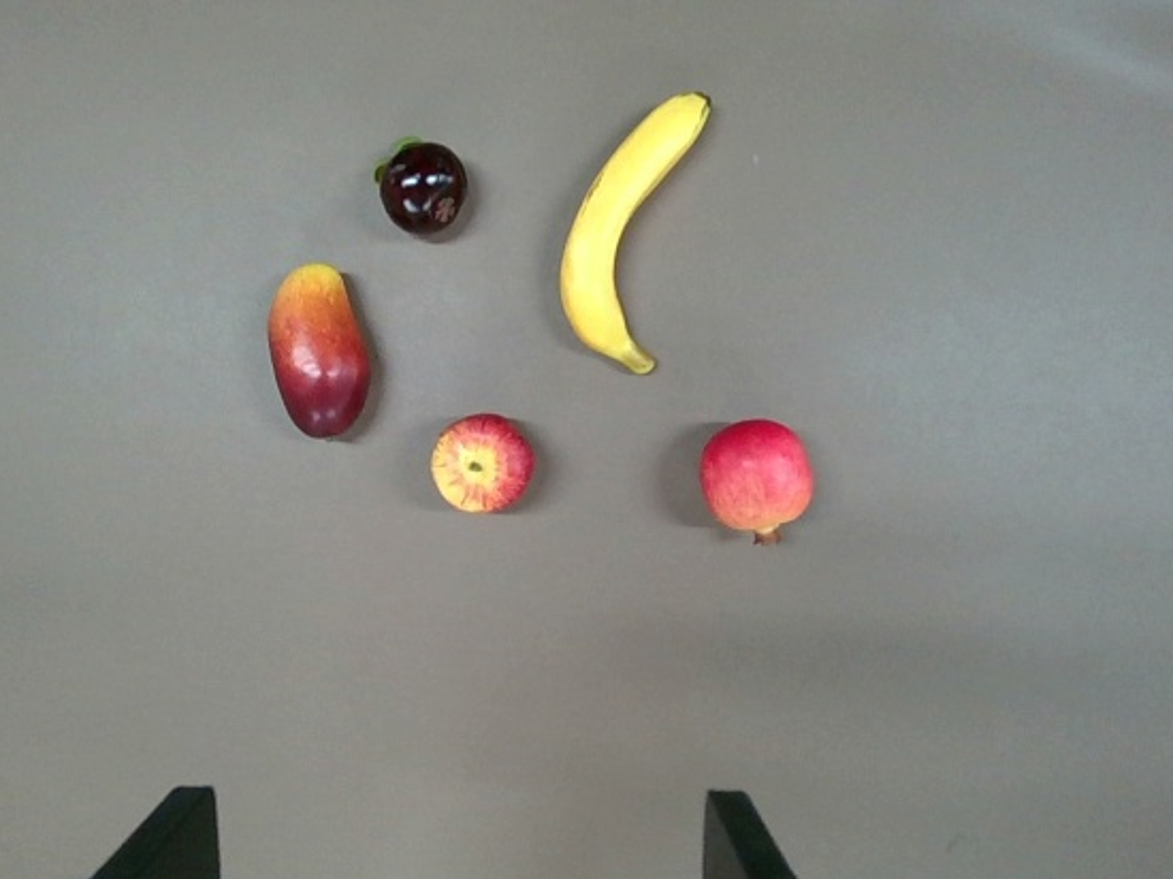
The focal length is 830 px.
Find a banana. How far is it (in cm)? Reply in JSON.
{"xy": [617, 231], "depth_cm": 56.9}
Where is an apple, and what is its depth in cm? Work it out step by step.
Pixel: (483, 466)
Edge pixels: (431, 464), (534, 464)
Size in the image = 534 - 431 = 103 px
Physical size ≈ 7.0 cm
Depth = focal length × physical size / size in the image = 830 × 7.0 / 103 = 56.4 cm
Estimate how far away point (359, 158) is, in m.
0.600
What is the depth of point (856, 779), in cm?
63.8
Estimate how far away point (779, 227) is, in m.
0.590
